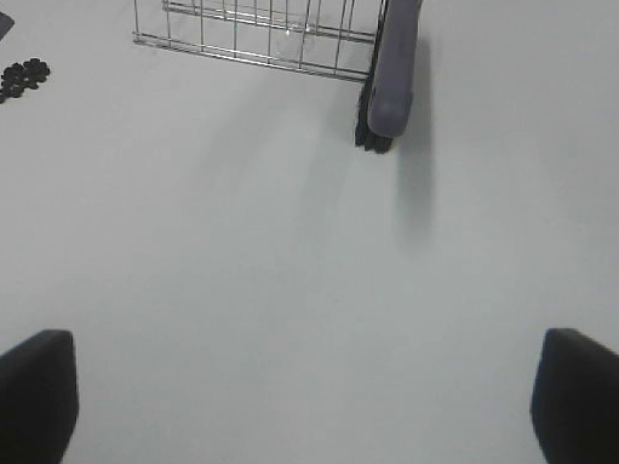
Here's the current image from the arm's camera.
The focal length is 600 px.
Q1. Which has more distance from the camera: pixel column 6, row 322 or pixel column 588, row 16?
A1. The more distant is pixel column 588, row 16.

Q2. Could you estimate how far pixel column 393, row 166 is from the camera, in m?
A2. I'd say 0.552 metres.

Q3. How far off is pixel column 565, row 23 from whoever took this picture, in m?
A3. Around 0.761 metres.

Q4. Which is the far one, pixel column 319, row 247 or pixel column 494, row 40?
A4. My answer is pixel column 494, row 40.

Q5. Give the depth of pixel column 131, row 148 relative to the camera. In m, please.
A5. About 0.538 metres from the camera.

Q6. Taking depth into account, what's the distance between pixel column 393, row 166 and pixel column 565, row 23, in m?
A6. 0.380 metres or so.

